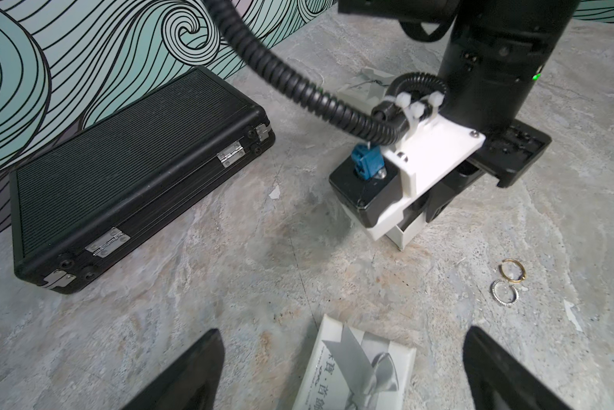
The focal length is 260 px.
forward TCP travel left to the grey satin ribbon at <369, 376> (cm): 4
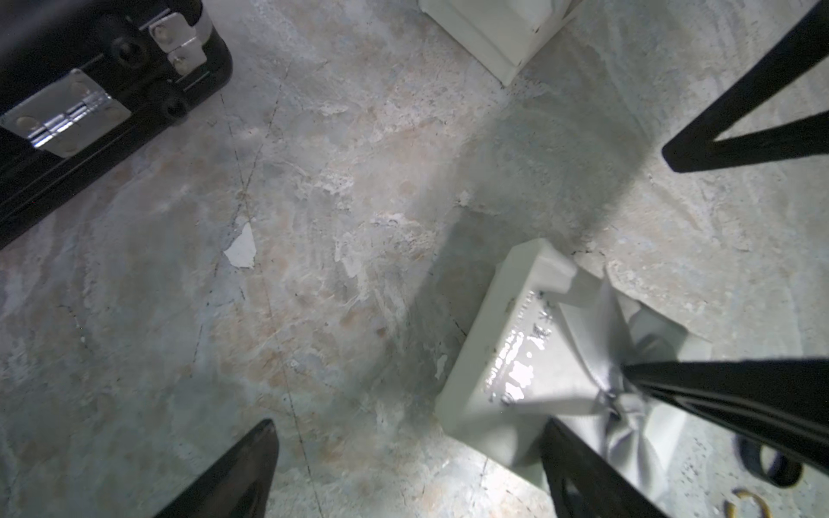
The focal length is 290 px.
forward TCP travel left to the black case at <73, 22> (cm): 6
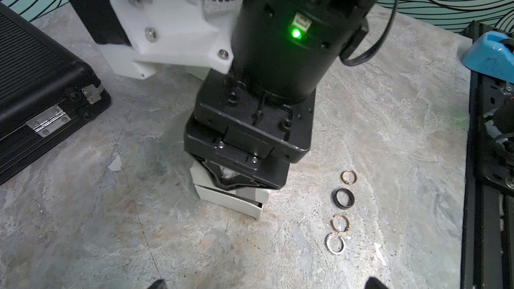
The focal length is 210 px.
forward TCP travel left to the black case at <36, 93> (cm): 16
